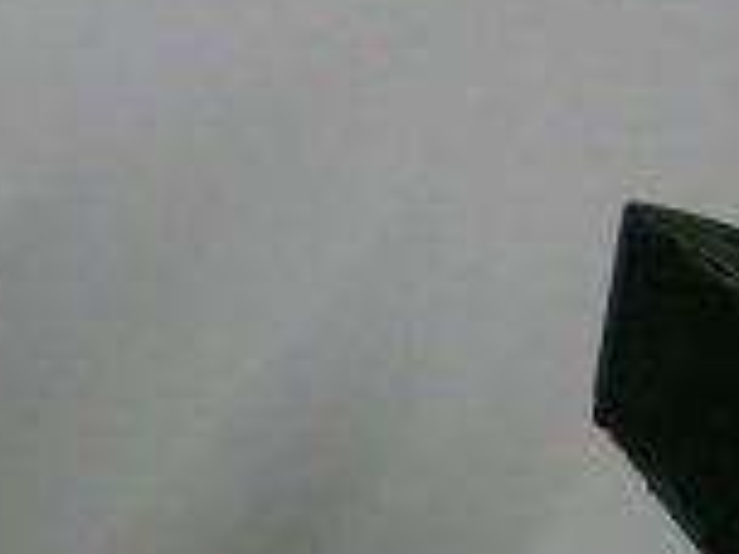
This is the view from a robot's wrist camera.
1. Work out how far pixel (216, 400) is from the camera's viewpoint. I need it in inches. Number only.
7.3
2. Any idea how far pixel (221, 381) is from pixel (192, 454) in inches? Number only.
0.6
3. Which is closer to the camera if you compare pixel (391, 206) and pixel (192, 454)?
pixel (192, 454)
4. Find the distance between pixel (590, 493) and the camera. I need it in inches. Number only.
7.4
5. If you stretched a string from pixel (590, 493) straight to pixel (386, 284), how long would it be in inches? Number only.
2.0
6. What's the 3D distance pixel (391, 206) to pixel (216, 400) in inches? Number only.
2.1
